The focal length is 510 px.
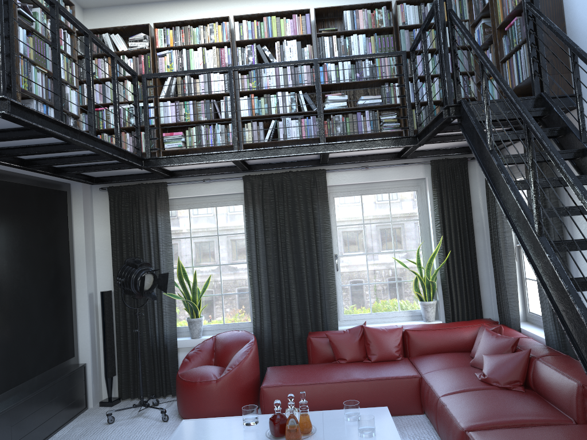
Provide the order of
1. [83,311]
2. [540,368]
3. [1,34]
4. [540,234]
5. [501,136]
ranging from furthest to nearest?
[83,311] > [540,368] > [501,136] > [1,34] > [540,234]

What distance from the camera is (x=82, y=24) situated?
376 cm

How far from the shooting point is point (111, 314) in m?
5.58

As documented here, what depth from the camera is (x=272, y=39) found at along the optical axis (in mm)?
5631

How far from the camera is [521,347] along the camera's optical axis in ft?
13.9

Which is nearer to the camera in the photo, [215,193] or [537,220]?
[537,220]

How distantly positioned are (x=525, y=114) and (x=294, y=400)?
3182 mm

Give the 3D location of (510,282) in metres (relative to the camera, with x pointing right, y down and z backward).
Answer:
(2.14, 0.81, -5.00)

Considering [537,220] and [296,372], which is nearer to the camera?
[537,220]

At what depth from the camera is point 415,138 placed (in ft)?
15.8

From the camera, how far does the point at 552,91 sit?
344 centimetres

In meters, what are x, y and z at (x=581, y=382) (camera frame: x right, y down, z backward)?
(1.85, 1.18, -3.26)

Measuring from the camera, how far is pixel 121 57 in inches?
224

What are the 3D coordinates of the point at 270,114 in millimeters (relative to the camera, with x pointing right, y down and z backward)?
(-247, -925, -5539)

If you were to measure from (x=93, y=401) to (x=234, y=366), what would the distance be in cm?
183

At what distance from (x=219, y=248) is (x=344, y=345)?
1.83 meters

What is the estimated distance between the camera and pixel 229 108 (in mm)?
5583

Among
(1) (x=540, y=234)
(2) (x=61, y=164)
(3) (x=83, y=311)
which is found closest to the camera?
(1) (x=540, y=234)

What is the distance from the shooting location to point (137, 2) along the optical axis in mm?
5942

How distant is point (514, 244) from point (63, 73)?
4.79 metres

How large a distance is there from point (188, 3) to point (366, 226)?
3.34 meters

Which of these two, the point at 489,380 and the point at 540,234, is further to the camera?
the point at 489,380

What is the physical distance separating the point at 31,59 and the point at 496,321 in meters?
5.00
